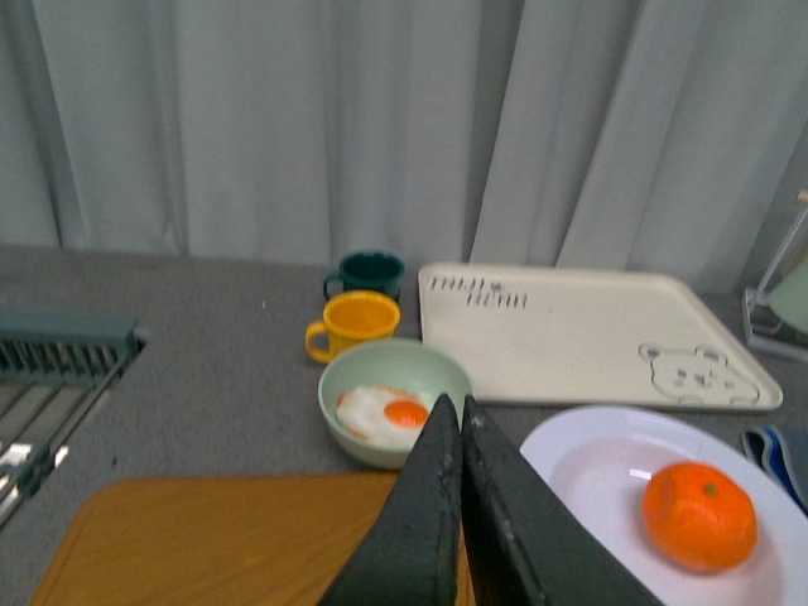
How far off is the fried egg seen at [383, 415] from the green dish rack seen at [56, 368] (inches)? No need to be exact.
approximately 17 inches
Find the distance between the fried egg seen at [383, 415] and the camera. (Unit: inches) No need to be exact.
approximately 17 inches
